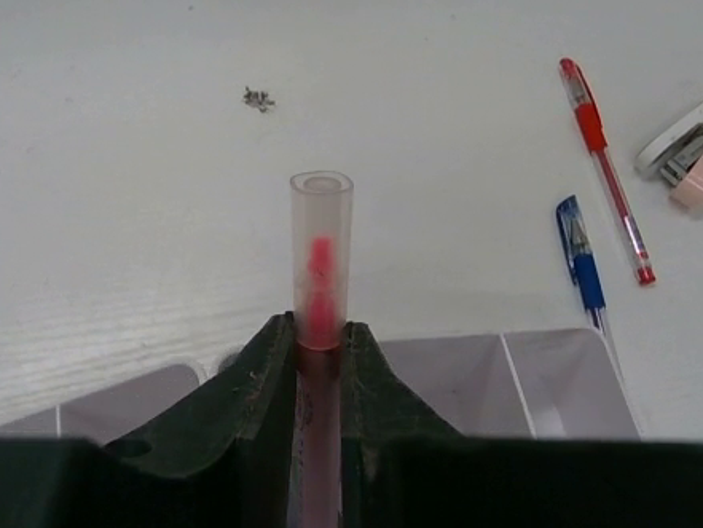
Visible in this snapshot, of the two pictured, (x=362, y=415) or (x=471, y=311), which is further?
(x=471, y=311)

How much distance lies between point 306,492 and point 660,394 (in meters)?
0.230

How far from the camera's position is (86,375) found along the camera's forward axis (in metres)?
0.300

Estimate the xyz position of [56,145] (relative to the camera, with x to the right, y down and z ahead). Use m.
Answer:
(-0.169, -0.068, 0.352)

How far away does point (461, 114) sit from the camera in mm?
372

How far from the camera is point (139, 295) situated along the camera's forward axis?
318 millimetres

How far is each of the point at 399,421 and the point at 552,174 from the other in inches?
11.80

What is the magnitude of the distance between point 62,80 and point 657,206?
0.356m

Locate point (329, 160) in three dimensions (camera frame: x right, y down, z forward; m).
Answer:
(-0.013, -0.059, 0.355)

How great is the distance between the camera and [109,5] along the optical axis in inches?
15.60

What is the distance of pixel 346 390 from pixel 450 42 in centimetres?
34.0

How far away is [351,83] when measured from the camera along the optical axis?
1.239 feet

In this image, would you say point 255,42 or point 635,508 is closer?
point 635,508

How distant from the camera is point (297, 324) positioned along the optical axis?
140 mm

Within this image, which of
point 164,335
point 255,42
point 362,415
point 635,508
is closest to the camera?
point 635,508

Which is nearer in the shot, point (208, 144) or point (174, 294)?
point (174, 294)

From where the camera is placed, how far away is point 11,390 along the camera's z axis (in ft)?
0.972

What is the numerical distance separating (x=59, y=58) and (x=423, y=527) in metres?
0.414

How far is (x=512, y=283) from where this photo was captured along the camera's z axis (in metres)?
0.329

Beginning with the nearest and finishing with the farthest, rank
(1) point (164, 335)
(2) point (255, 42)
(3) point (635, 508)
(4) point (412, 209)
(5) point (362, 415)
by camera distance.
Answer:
(3) point (635, 508)
(5) point (362, 415)
(1) point (164, 335)
(4) point (412, 209)
(2) point (255, 42)

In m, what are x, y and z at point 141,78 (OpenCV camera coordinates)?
(-0.128, -0.112, 0.374)

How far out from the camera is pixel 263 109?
0.368m

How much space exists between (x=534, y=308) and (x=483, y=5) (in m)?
0.210
